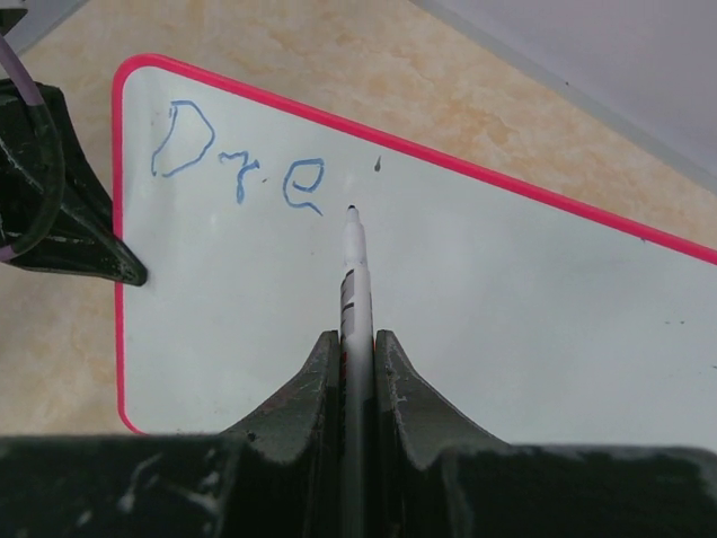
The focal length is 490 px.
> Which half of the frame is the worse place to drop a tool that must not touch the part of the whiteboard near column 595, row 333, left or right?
right
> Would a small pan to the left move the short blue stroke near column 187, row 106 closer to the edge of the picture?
no
